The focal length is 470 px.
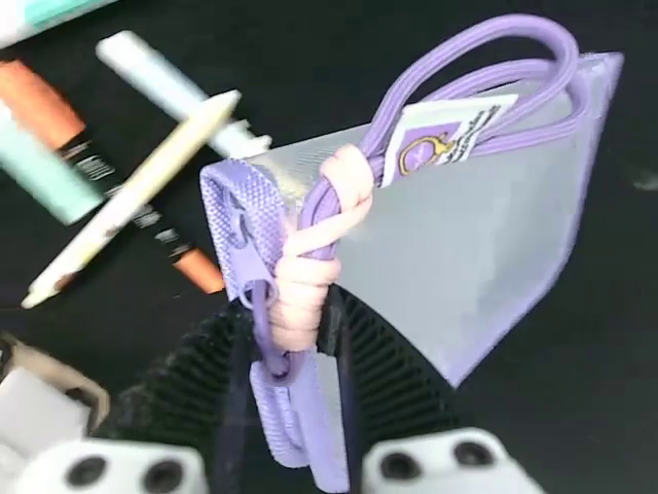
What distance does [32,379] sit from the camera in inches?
9.92

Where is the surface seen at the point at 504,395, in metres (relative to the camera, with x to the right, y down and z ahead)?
(0.121, 0.104, 0.314)

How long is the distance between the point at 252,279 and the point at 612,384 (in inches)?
12.38

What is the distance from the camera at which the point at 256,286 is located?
11.8 centimetres

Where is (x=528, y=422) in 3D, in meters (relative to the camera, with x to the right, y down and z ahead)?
(0.142, 0.126, 0.324)

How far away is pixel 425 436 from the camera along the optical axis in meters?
0.081

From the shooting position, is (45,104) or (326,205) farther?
(45,104)

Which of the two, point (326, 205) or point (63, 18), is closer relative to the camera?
point (326, 205)

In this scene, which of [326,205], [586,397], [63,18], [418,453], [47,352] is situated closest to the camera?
[418,453]

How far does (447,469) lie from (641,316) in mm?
308

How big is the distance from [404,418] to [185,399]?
0.041m

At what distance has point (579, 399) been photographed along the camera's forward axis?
12.85 inches

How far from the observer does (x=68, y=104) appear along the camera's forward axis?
8.57 inches

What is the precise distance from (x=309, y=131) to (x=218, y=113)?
0.162 ft

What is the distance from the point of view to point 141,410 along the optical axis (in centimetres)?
8.2

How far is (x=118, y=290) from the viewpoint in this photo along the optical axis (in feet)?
0.814

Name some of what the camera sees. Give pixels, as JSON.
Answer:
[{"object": "purple pouch", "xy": [463, 237]}]

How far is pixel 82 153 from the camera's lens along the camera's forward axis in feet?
0.714
